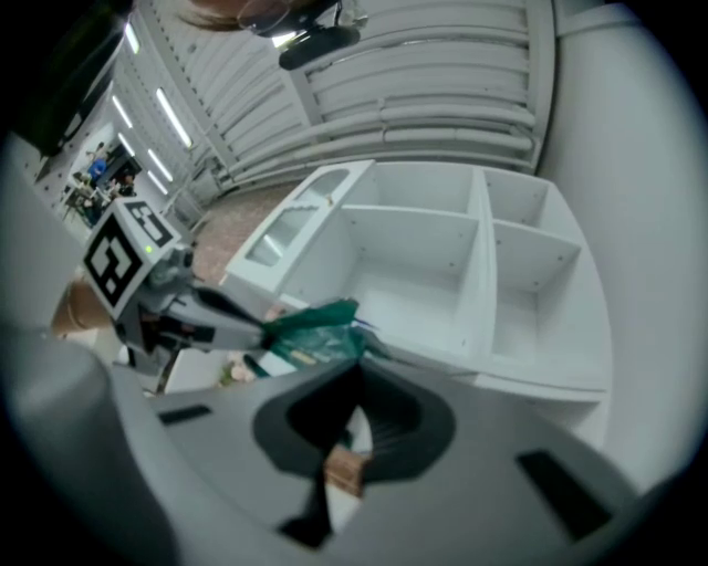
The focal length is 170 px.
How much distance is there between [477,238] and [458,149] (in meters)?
1.053

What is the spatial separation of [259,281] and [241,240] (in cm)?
118.9

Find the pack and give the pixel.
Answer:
[315, 331]

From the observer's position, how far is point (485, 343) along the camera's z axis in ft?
0.666

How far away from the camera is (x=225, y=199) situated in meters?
2.456

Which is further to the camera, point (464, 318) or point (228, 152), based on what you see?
point (228, 152)

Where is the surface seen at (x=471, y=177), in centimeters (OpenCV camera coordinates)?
(41.4, -36.4, 47.7)

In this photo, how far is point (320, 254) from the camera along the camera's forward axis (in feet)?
1.498

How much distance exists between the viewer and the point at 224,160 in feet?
6.343

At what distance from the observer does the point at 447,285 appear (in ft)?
1.659

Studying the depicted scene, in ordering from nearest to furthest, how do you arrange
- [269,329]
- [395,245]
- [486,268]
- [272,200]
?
[269,329]
[486,268]
[395,245]
[272,200]

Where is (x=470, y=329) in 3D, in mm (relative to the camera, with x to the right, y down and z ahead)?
(202, 92, 256)

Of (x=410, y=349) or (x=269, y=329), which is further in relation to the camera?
(x=410, y=349)

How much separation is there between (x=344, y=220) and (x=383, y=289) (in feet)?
0.862

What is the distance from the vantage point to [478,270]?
29.1 cm

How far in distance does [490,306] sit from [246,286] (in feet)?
2.272

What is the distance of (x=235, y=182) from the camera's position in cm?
202.3

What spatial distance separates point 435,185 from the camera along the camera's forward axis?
57.0 centimetres
